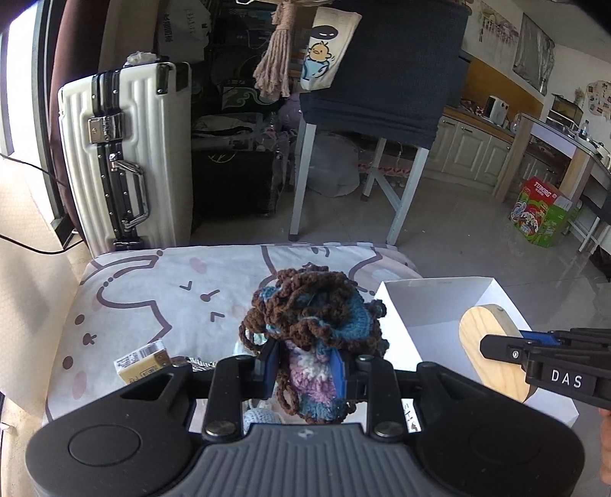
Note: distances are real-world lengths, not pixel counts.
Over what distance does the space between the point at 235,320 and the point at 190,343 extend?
8.2 cm

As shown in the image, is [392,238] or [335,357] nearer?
[335,357]

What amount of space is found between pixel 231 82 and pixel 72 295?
1055 millimetres

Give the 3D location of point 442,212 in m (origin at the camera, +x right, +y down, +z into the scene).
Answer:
(0.705, -0.338, 1.302)

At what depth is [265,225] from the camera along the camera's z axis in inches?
37.24

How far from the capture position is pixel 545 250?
1312mm

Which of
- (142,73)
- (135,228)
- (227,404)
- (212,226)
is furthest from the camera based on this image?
(212,226)

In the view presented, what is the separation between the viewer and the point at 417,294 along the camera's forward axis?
421 mm

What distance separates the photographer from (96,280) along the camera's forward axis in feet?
1.471

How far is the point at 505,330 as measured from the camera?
0.559 ft

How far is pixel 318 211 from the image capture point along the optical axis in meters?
1.088

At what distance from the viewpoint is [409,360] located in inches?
12.18

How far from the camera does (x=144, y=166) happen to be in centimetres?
43.5

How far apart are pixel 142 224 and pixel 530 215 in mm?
1928

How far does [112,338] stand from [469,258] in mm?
1195

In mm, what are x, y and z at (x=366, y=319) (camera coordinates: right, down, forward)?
(31, 21, 142)

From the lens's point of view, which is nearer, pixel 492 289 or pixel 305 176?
pixel 492 289

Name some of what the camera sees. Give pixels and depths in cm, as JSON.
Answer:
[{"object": "white box", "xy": [432, 302], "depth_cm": 44.8}, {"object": "cartoon-print cushion", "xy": [172, 291], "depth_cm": 46.0}, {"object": "green carton", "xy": [542, 214], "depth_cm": 121.2}, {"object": "white suitcase", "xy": [126, 153], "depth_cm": 40.6}, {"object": "cloth-draped white-legged table", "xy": [382, 77], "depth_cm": 55.6}, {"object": "yellow packet", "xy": [143, 363], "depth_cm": 30.6}]
